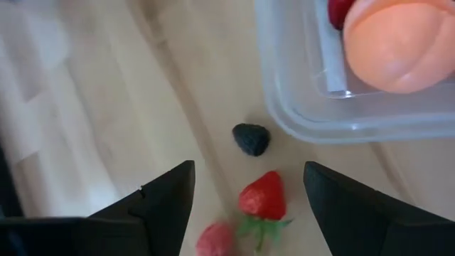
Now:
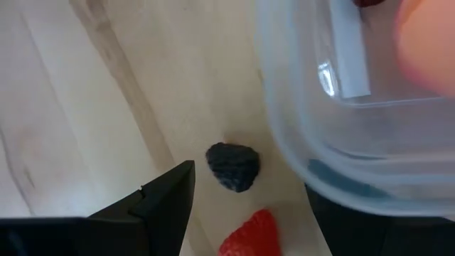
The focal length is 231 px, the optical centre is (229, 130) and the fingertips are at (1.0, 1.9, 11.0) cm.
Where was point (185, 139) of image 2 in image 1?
[217, 122]
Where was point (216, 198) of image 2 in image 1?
[239, 161]
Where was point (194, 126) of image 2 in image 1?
[224, 113]
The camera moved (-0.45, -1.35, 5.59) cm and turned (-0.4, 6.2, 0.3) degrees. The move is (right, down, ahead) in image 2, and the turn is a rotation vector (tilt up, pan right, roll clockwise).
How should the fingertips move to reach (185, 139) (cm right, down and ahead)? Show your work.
Same point in image 1: (217, 122)
Lens distortion: small
Corrected for the turn = (217, 122) rotated by (0.4, -6.2, -0.3) degrees = (192, 120)
Parallax in y = 120 - 139 = -19 px
Pixels from centre = 120 - 130 = -10 px
Depth = (focal length × move down - pixels from centre × move ahead) / parallax = (231 × (-1.35) - (-10) × 5.59) / (-19) = (-311.85 - (-55.9)) / (-19) = -255.95 / (-19) = 13.5 cm
Right of the camera = (x - centre x) × depth / focal length = (185 - 229) × 13.5 / 231 = -2.6 cm
Down from the camera = (y - centre y) × depth / focal length = (139 - 130) × 13.5 / 231 = 0.5 cm
Offset = (right, down, depth) - fingertips = (-2.6, 0.5, 13.5) - (1.0, 1.9, 11.0) = (-3.6, -1.4, 2.5) cm
Between the fingers? no
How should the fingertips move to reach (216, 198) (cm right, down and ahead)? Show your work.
Same point in image 1: (239, 161)
Lens distortion: small
Corrected for the turn = (239, 161) rotated by (0.4, -6.2, -0.3) degrees = (214, 159)
Parallax in y = 159 - 198 = -39 px
Pixels from centre = 159 - 130 = 29 px
Depth = (focal length × move down - pixels from centre × move ahead) / parallax = (231 × (-1.35) - 29 × 5.59) / (-39) = (-311.85 - 162.11) / (-39) = -473.96 / (-39) = 12.2 cm
Right of the camera = (x - centre x) × depth / focal length = (216 - 229) × 12.2 / 231 = -0.7 cm
Down from the camera = (y - centre y) × depth / focal length = (198 - 130) × 12.2 / 231 = 3.6 cm
Offset = (right, down, depth) - fingertips = (-0.7, 3.6, 12.2) - (1.0, 1.9, 11.0) = (-1.7, 1.7, 1.2) cm
Between the fingers? no
